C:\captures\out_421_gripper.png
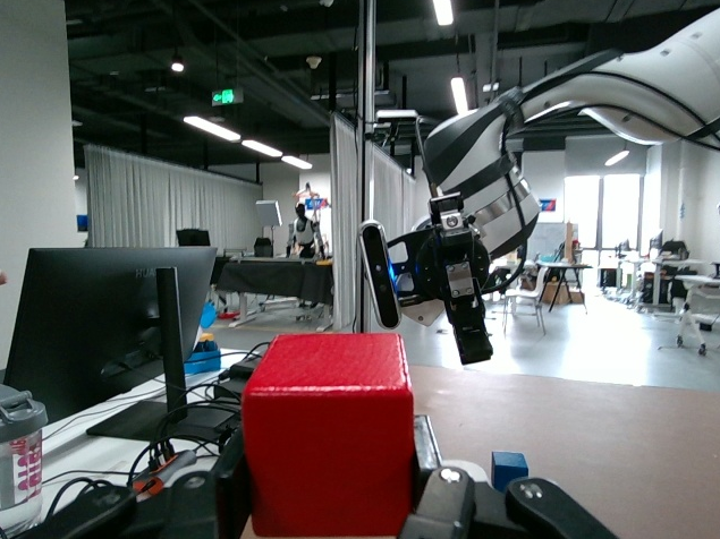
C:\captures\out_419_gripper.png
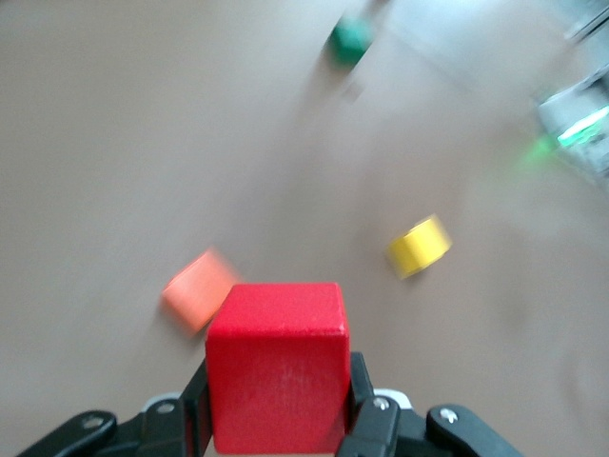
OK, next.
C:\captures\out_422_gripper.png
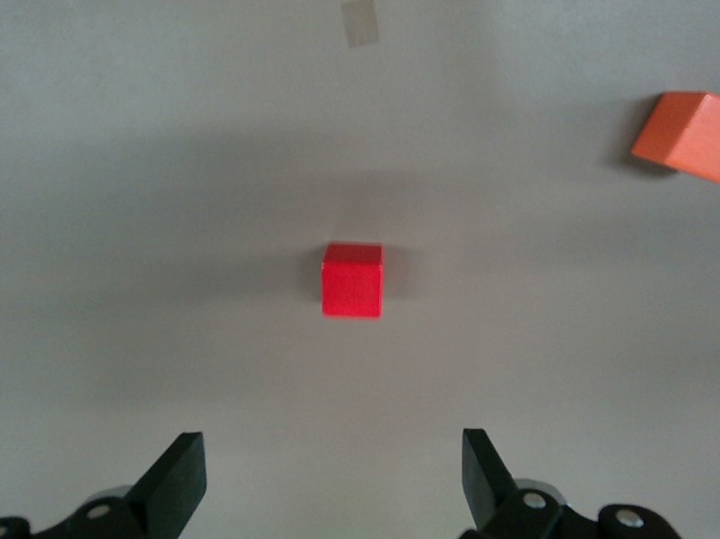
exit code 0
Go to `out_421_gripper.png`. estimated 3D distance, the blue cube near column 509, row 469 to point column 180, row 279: 81.5 cm
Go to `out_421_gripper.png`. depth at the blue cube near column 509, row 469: 62.8 cm
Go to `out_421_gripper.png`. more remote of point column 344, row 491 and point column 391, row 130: point column 391, row 130
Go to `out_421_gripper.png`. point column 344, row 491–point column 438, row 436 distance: 80.6 cm
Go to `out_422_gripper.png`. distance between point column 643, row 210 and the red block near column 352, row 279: 25.1 cm
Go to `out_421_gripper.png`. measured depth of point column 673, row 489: 68.6 cm
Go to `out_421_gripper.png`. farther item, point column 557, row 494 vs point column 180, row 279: point column 180, row 279
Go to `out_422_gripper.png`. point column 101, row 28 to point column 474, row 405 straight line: 46.5 cm
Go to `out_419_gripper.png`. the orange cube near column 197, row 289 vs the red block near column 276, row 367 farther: the orange cube
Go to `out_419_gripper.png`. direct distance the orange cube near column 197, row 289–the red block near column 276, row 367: 23.4 cm
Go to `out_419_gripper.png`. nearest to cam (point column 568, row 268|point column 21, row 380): point column 21, row 380
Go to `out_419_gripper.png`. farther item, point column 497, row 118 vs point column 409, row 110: point column 497, row 118
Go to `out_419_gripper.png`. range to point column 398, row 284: 50.8 cm
